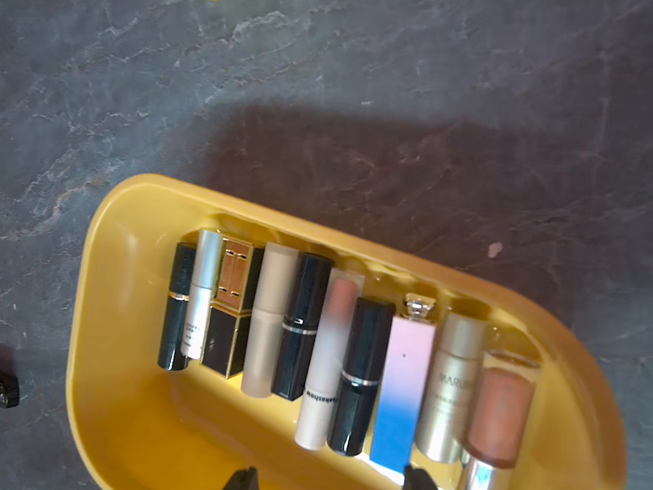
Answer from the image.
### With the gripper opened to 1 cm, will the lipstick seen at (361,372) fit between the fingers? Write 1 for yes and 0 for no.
0

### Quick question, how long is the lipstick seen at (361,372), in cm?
7.7 cm

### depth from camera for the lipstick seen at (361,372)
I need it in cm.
17.4 cm

